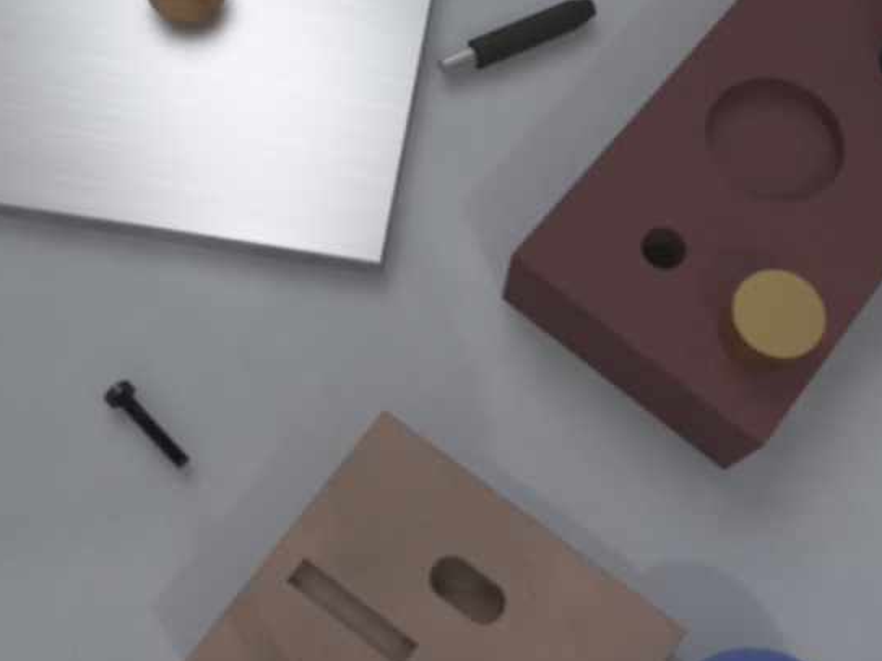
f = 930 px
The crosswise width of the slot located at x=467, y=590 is 0.01 m.
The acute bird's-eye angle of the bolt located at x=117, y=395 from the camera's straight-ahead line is 48 deg.
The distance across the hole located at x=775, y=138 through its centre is 0.04 m.
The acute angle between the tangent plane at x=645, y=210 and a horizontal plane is 0 deg.
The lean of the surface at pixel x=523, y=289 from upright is 0 deg.
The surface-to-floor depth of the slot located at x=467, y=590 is 0.01 m.
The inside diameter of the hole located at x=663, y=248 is 0.01 m.
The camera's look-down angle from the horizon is 71 deg.
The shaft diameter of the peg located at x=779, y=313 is 0.02 m.
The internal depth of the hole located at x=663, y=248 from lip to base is 0.02 m.
